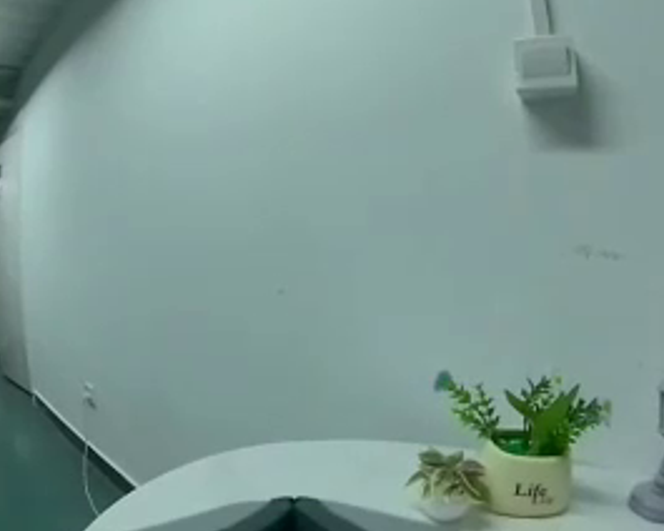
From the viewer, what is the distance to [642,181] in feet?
1.492

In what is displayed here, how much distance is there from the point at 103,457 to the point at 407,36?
1980 mm

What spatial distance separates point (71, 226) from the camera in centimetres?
156.6

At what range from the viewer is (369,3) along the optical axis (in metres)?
0.695

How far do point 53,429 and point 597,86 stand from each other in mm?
2841

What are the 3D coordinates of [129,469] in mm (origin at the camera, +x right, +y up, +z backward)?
(-859, -854, -1328)

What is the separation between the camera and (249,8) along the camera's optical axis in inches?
34.89

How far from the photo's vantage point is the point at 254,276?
0.869 meters

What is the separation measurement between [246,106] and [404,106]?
413mm

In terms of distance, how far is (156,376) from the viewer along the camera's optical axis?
1.135 m

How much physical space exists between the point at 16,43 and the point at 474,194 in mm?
3291

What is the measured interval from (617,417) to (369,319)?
0.437m

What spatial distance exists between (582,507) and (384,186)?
1.914ft

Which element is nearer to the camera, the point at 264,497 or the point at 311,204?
the point at 264,497

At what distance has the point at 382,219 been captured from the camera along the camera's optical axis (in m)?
0.687

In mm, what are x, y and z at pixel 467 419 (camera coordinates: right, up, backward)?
(177, -194, -452)

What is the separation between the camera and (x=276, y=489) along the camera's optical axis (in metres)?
0.433

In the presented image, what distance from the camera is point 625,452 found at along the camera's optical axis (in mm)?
438

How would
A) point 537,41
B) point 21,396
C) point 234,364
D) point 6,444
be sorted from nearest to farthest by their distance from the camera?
point 537,41, point 234,364, point 6,444, point 21,396

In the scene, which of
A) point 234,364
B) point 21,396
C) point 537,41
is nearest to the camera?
point 537,41

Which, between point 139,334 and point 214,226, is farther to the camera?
point 139,334

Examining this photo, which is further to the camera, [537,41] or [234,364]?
[234,364]

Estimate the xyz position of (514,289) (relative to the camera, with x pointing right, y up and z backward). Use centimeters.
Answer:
(28.0, -3.2, -55.6)
